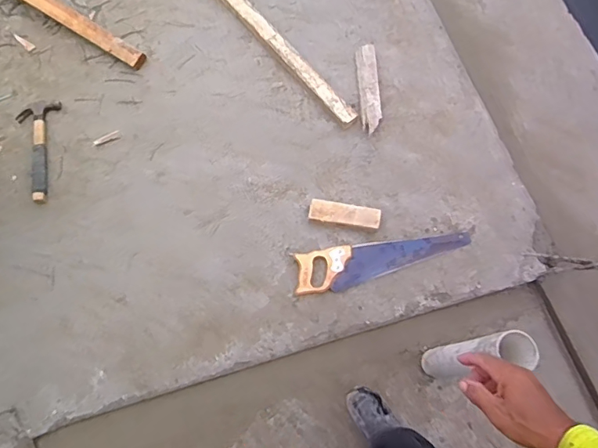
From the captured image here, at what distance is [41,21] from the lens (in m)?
1.617

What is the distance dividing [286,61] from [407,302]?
872mm

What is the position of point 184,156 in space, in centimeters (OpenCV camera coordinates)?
(-36.1, -21.3, 145.3)

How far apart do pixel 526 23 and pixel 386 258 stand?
3.424 feet

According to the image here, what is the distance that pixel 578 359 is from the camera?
130.1 centimetres

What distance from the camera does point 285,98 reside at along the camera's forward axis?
60.44 inches

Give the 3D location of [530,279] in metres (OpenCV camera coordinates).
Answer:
(0.681, 0.162, 1.360)

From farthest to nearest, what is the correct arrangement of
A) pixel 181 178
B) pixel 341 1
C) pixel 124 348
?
1. pixel 341 1
2. pixel 181 178
3. pixel 124 348

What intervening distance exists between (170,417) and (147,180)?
697 mm

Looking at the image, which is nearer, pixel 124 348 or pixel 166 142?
pixel 124 348

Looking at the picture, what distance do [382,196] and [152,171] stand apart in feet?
2.369

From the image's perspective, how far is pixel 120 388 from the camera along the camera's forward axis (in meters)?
1.258

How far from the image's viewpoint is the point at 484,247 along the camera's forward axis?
4.536ft

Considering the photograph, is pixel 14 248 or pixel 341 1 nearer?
pixel 14 248

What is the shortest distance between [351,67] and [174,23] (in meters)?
0.649

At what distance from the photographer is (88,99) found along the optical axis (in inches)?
60.62

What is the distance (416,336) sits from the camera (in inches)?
51.78

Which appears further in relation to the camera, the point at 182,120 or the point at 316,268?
the point at 182,120

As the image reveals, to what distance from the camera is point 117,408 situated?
1242 mm

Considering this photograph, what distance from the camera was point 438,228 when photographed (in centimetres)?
140.4

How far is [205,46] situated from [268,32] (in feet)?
0.740

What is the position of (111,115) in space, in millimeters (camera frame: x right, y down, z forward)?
(-617, -357, 1519)

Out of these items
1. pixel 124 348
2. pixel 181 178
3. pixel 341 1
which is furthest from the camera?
pixel 341 1
